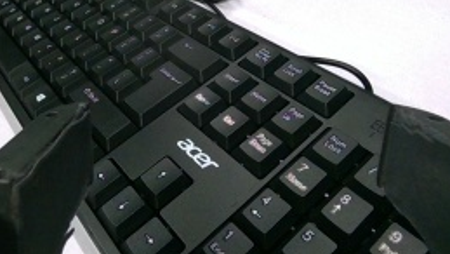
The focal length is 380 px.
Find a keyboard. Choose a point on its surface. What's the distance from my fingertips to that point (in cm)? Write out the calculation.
Where the fingertips would meet: at (227, 116), depth ≈ 11.2 cm
Keyboard: at (235, 211), depth ≈ 13.9 cm
Ahead = object depth − fingertip depth = 13.9 − 11.2 = 2.7 cm
Right of the fingertips ≈ 0.5 cm
Down from the fingertips ≈ 3.7 cm
Distance = √(ahead² + right² + down²) = √(2.7² + 0.5² + 3.7²) = 4.6 cm
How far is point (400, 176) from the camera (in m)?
0.086
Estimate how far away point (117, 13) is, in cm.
25.4
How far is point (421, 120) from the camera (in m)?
0.081
